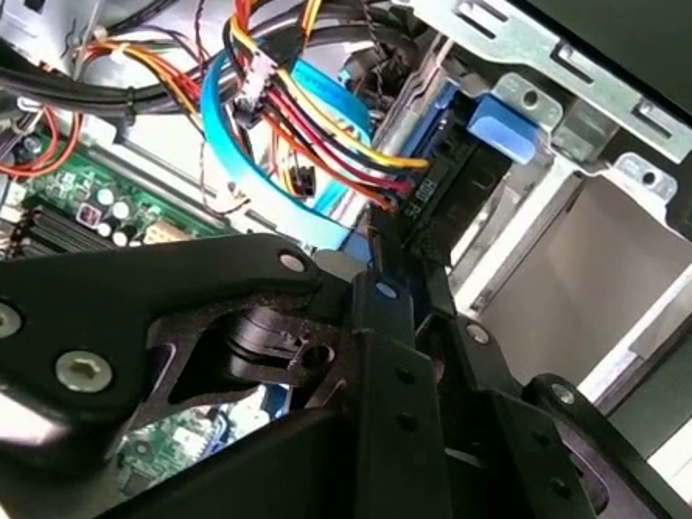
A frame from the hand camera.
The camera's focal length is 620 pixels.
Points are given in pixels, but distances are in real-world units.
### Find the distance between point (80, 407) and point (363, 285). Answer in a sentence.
Taking depth into account, point (80, 407) and point (363, 285) are 2.5 inches apart.

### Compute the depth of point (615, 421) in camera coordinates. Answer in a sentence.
Judging by eye, point (615, 421) is 6.3 inches from the camera.

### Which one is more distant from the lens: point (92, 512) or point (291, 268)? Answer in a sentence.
From the camera's viewpoint, the farther of point (92, 512) and point (291, 268) is point (291, 268).

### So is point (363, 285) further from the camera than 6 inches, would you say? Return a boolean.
false

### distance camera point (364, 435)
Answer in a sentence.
The depth of point (364, 435) is 3.0 inches.

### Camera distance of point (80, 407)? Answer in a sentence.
The distance from the camera to point (80, 407) is 2.6 inches.

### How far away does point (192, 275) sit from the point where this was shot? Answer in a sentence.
The camera is separated from point (192, 275) by 3.8 inches.

